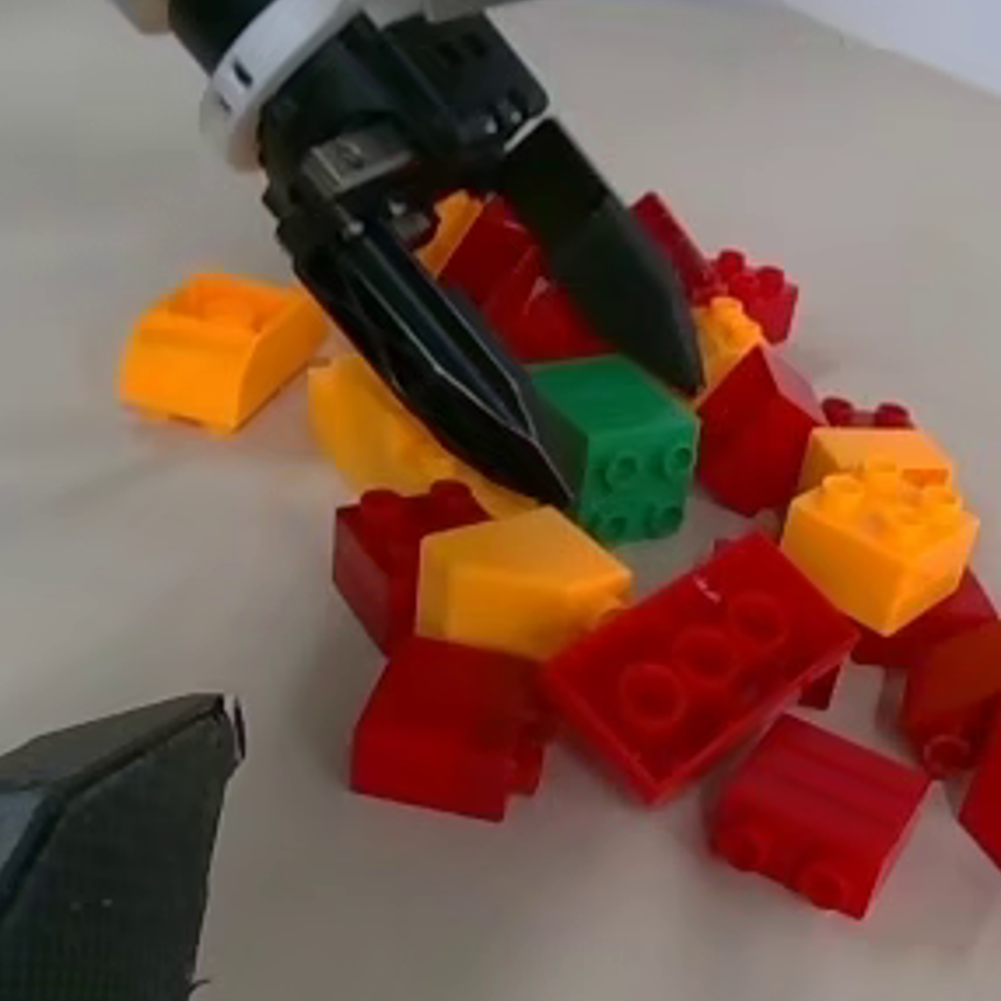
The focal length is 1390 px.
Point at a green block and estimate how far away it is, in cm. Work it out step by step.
Position in the image: (614, 449)
Edges: (600, 360), (660, 535)
Span in the image = √((660 - 600)² + (535 - 360)²) = 185 px
Real span ≈ 4.5 cm
Depth = focal length × real span / span in the image = 1390 × 4.5 / 185 = 33.8 cm
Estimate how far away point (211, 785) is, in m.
0.10
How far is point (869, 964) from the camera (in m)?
0.23
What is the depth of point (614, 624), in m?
0.25
